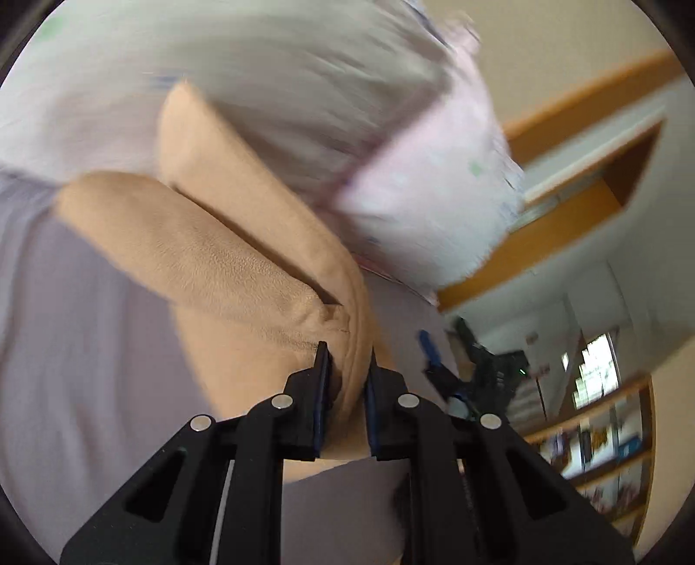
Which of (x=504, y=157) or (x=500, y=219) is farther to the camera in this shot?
(x=500, y=219)

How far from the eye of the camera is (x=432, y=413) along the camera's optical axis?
0.222 feet

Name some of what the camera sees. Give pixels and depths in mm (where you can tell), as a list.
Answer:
- lilac sheet (87, 370)
- tan garment (226, 261): 121 mm

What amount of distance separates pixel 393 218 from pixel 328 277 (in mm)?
323

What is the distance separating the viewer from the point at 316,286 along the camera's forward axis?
0.116 meters

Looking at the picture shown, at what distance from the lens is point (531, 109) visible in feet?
1.255

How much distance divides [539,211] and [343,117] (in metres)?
2.003

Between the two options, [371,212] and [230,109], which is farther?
[371,212]

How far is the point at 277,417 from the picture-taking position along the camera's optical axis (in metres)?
0.069

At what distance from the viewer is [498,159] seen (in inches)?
15.77

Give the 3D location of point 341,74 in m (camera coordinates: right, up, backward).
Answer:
(-0.004, 0.204, -0.200)

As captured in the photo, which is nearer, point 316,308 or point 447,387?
point 316,308

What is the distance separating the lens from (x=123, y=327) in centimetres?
15.2

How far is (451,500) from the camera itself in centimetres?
4.0

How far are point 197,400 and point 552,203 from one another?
224.7 centimetres

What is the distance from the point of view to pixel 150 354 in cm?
16.3

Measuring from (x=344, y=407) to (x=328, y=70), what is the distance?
0.265 meters

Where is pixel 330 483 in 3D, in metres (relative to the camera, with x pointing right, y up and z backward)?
(-0.017, -0.212, -0.233)
